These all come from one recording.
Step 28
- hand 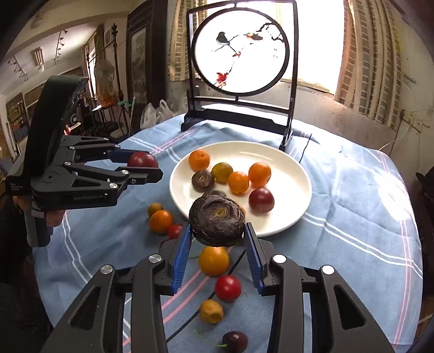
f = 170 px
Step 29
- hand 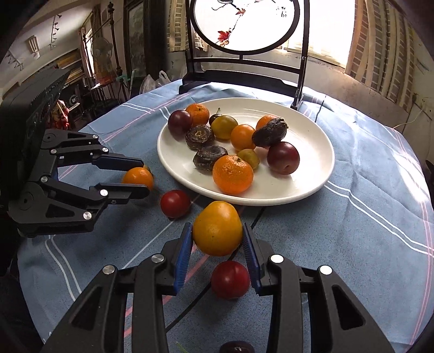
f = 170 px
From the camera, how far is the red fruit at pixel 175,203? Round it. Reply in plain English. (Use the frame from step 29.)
About 16cm from the camera.

